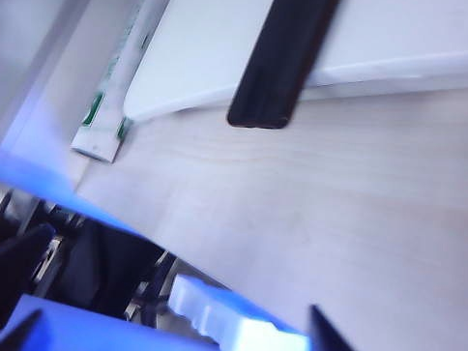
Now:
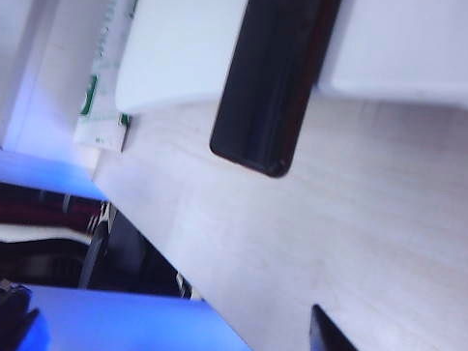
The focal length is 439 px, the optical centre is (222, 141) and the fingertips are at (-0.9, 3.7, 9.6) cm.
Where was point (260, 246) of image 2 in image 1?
[247, 212]
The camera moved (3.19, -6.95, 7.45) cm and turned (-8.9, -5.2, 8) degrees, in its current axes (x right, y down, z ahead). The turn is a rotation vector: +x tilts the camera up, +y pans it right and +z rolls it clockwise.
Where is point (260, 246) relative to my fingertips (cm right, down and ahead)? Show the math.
Same point in image 1: (247, 212)
Lens distortion: small
Without the rotation = (247, 212) rotated by (8.9, 5.2, -8) degrees = (292, 137)
Disparity in y = 137 - 246 = -109 px
Pixels from centre = 137 - 141 = -4 px
Depth = (focal length · move down - pixels from centre · move ahead) / disparity = (439 · (-6.95) - (-4) · 7.45) / (-109) = (-3051.05 - (-29.8)) / (-109) = -3021.25 / (-109) = 27.7 cm
Right of the camera = (x - centre x) · depth / focal length = (260 - 222) · 27.7 / 439 = 2.4 cm
Down from the camera = (y - centre y) · depth / focal length = (246 - 141) · 27.7 / 439 = 6.6 cm
From the fingertips = (right, down, depth) - fingertips = (2.4, 6.6, 27.7) - (-0.9, 3.7, 9.6) = (3.3, 2.9, 18.1) cm
Between the fingers? no
